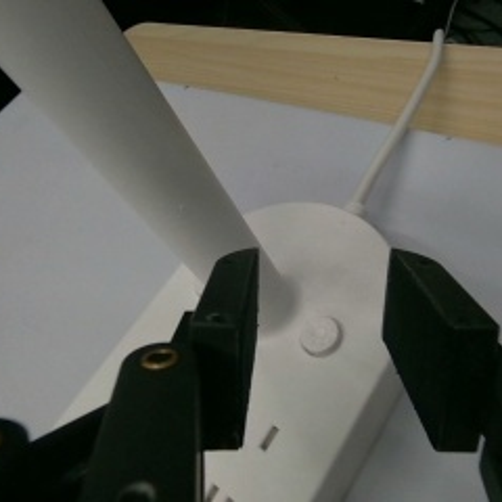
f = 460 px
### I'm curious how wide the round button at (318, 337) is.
1.3 cm

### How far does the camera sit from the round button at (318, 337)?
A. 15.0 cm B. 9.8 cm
A. 15.0 cm

